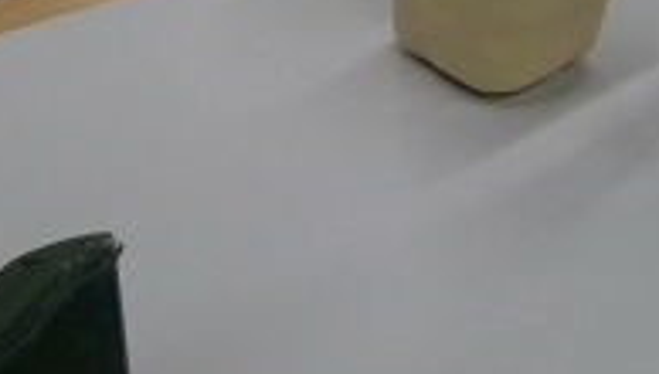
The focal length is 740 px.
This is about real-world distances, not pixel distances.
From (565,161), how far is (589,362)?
105 mm

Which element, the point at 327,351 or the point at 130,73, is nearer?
the point at 327,351

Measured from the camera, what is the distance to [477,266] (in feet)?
0.866

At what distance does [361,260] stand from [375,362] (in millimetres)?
46

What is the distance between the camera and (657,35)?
390mm

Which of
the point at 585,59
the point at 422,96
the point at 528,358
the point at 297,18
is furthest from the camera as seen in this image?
the point at 297,18

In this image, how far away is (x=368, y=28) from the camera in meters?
0.398

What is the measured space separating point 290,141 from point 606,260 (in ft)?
0.459

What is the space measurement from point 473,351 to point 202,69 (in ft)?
0.671

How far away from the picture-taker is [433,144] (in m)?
0.320

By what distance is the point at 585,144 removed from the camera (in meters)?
0.318

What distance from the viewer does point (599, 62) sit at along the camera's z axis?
1.212ft

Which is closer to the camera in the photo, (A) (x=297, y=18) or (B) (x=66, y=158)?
(B) (x=66, y=158)

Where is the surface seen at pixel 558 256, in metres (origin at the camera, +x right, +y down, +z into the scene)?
(0.085, 0.026, 0.267)

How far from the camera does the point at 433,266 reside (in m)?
0.265

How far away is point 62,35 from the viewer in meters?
0.396

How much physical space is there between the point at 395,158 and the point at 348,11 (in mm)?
130

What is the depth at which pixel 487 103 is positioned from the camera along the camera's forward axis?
343 mm

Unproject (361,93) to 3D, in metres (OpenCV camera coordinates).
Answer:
(0.016, -0.044, 0.351)

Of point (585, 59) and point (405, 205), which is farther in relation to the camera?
point (585, 59)

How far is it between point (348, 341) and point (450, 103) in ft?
0.478

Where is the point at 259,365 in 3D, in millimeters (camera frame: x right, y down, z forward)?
(-22, 57, 234)

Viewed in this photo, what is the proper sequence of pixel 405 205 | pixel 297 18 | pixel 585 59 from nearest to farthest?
pixel 405 205 → pixel 585 59 → pixel 297 18
